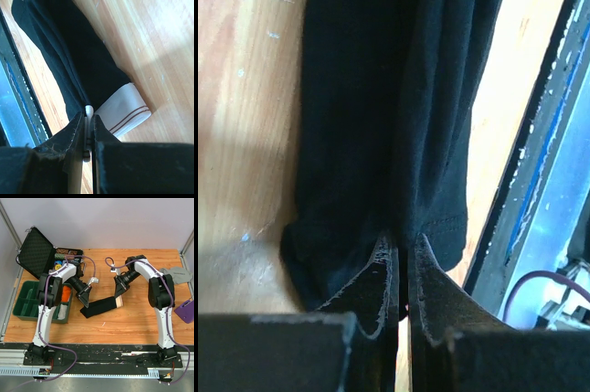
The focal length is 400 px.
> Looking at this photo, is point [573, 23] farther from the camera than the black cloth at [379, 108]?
yes
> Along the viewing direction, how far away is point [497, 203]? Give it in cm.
36.4 cm
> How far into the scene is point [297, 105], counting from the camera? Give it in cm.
13.1 cm
